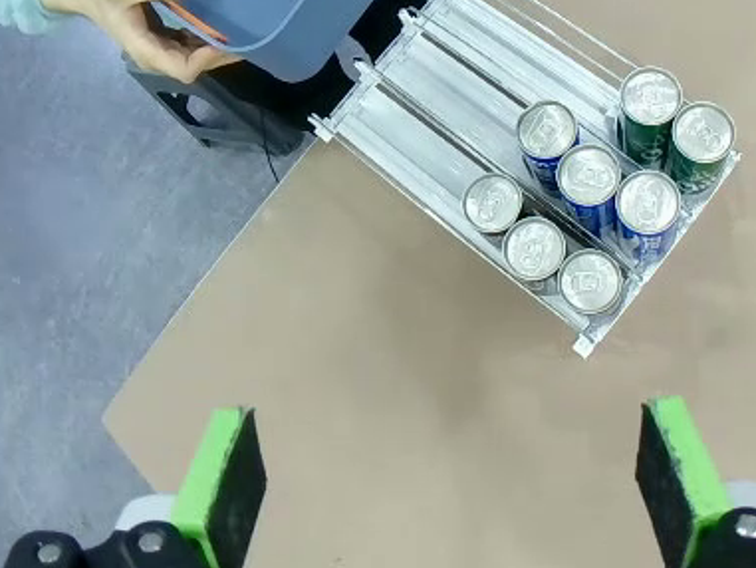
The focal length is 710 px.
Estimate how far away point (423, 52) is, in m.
0.777
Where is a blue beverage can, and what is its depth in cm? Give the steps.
Pixel: (588, 169)
Edges: (560, 191), (616, 191)
Size in pixels = 616 − 560 = 56 px
Real size ≈ 4.4 cm
Depth = focal length × real size ÷ size in pixels = 710 × 4.4 ÷ 56 = 55.8 cm
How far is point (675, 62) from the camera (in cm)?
71.5
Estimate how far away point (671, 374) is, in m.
0.641
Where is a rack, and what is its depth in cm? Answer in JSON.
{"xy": [429, 118], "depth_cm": 75.9}
